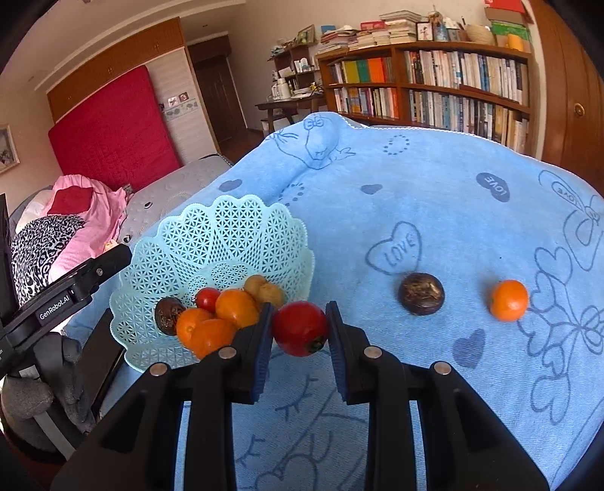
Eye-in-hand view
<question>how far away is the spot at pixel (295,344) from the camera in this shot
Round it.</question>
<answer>11 centimeters</answer>
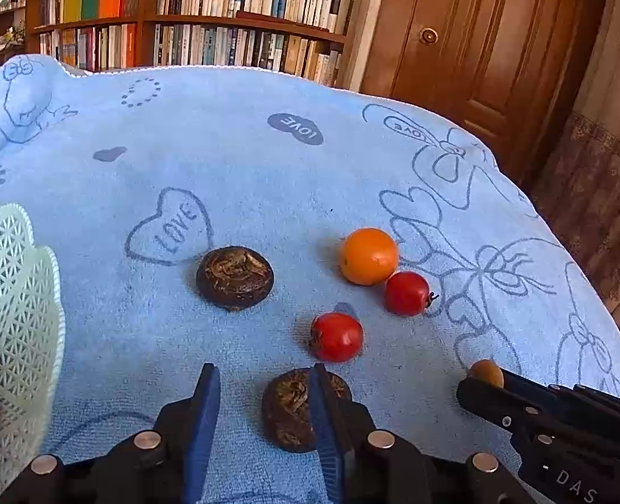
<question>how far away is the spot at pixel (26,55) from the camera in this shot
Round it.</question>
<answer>26 centimeters</answer>
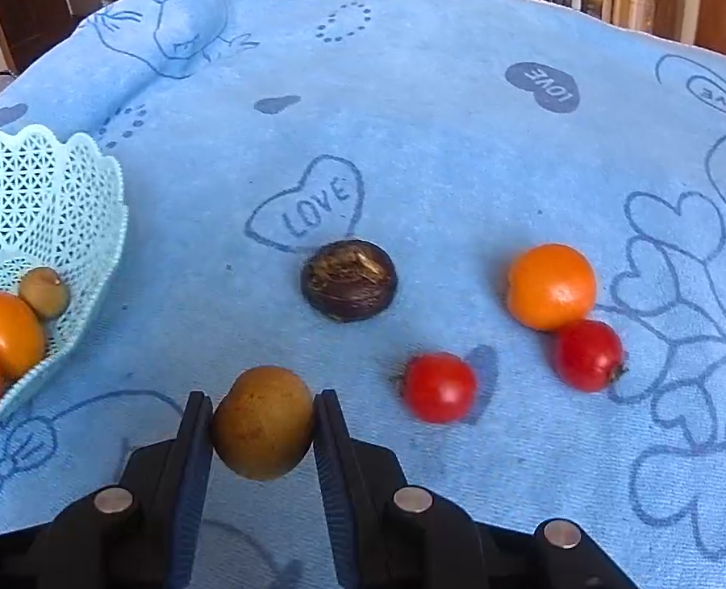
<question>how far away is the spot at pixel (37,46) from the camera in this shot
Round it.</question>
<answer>331 centimeters</answer>
